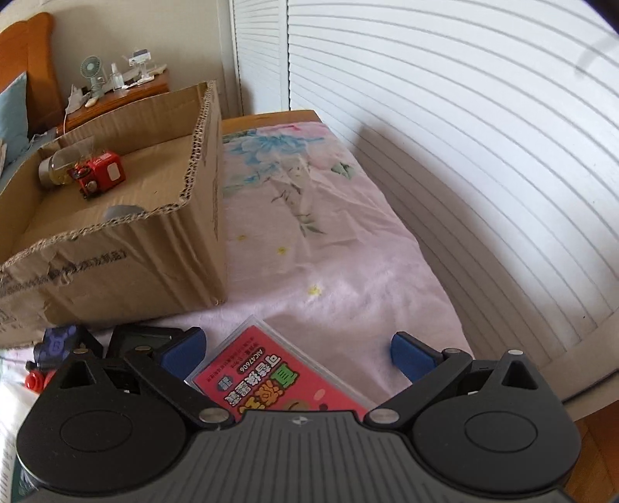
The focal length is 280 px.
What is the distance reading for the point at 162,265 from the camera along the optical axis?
4.93 inches

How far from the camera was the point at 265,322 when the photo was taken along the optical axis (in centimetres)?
16.2

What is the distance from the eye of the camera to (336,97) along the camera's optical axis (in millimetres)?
458

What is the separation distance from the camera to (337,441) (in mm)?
49

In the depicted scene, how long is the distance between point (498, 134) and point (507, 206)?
7.4 cm

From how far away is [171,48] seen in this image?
0.978 metres

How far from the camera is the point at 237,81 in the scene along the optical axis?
47.30 inches

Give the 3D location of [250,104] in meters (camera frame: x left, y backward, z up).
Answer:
(0.221, -1.141, 0.718)

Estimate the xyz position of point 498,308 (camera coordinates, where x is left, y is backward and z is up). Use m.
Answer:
(-0.236, -0.281, -0.052)

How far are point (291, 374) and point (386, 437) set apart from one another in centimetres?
9.1

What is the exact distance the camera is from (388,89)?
0.332 metres

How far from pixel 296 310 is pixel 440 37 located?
0.316 m

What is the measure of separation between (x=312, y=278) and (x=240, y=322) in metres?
0.051

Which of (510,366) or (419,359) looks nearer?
(510,366)

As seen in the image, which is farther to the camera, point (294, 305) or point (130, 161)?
point (130, 161)

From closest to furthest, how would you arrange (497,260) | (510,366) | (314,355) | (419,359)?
(510,366)
(419,359)
(314,355)
(497,260)

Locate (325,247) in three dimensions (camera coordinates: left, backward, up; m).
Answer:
(-0.017, -0.195, 0.012)

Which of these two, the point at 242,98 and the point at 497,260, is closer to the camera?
the point at 497,260

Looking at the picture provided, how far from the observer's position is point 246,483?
1.48 inches

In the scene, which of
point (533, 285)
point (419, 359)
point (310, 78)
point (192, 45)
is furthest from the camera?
point (192, 45)

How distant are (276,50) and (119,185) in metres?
0.666

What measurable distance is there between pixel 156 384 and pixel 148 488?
0.120 ft

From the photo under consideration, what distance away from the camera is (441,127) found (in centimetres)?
27.9
